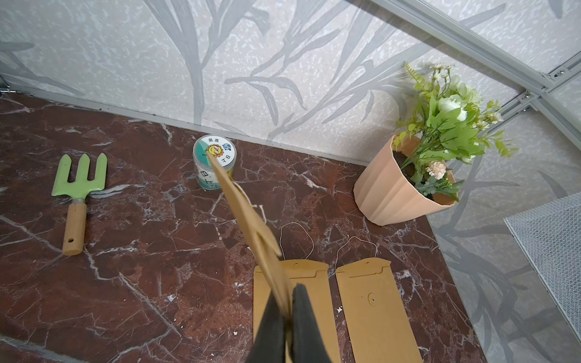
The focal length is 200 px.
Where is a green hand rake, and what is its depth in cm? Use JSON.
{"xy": [75, 189], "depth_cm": 36.2}
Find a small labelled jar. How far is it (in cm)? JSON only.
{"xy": [215, 146], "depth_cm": 42.1}
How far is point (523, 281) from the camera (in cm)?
51.7
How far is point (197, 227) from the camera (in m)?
0.415
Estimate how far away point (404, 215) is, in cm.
50.7
